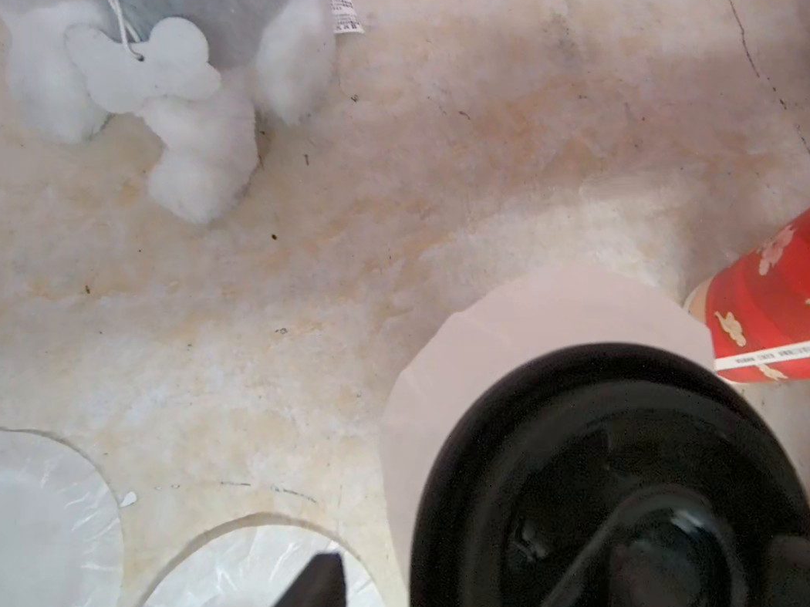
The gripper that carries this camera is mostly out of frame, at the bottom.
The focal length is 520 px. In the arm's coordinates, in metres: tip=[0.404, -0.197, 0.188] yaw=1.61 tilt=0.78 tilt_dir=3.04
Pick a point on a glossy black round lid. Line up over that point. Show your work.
Glossy black round lid: pixel (494, 469)
Going straight down, the gripper lands at: (472, 579)
Gap right in the picture ≈ 0.004 m
Gap up in the picture ≈ 0.018 m
Picture right, in the arm's axes = (cos(yaw), sin(yaw)) = (cos(1.61), sin(1.61)) = (-0.039, 0.999)
Picture up, in the arm's axes = (-sin(yaw), cos(yaw)) = (-0.999, -0.039)
Move = gap right × picture right + gap up × picture up = 0.004 × (-0.039, 0.999) + 0.018 × (-0.999, -0.039) = (-0.018, 0.003) m
Target = tip + move = (0.404, -0.197) + (-0.018, 0.003) = (0.386, -0.194) m
Length of the move = √((-0.018)² + 0.003²) = 0.018 m
Already lined up (within 0.02 m)? 0.018 < 0.02, so yes
